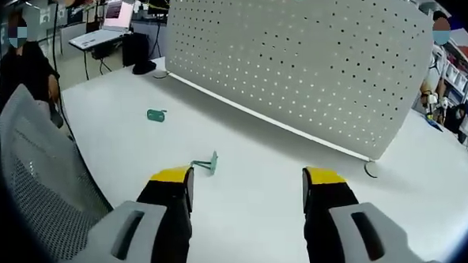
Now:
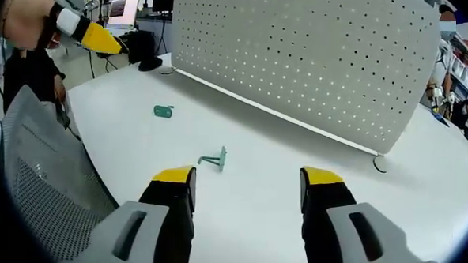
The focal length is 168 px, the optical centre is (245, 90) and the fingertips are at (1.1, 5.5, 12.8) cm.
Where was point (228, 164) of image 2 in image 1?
[220, 168]
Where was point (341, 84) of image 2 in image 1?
[332, 91]
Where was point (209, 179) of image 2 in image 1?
[202, 182]
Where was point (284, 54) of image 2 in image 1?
[277, 60]
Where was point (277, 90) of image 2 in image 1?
[269, 96]
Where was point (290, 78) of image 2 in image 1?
[282, 85]
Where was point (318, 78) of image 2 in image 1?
[309, 85]
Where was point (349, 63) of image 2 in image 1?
[340, 70]
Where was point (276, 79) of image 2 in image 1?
[268, 85]
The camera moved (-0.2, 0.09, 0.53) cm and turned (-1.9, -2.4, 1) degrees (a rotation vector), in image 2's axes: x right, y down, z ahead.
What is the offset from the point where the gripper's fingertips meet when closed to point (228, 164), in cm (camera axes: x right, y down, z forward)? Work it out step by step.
Same point in image 1: (220, 168)
Lens distortion: small
Corrected for the turn = (220, 168) rotated by (1.9, 2.4, -1) degrees = (229, 161)
Disparity in y = 161 − 164 = -3 px, too small to triangulate
Depth ≈ 26.0 cm
Right of the camera ≈ -2.9 cm
Down from the camera ≈ 12.4 cm
Offset = (right, down, depth) − fingertips = (-2.9, 12.4, 26.0) − (1.1, 5.5, 12.8) = (-4.0, 6.9, 13.2) cm
Between the fingers? no
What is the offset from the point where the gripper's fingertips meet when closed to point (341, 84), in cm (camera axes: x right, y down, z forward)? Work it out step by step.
Same point in image 1: (332, 91)
Lens distortion: too large to triangulate
Depth ≈ 30.1 cm
Right of the camera ≈ 19.6 cm
Down from the camera ≈ -1.2 cm
Offset = (right, down, depth) − fingertips = (19.6, -1.2, 30.1) − (1.1, 5.5, 12.8) = (18.5, -6.7, 17.3) cm
Between the fingers? no
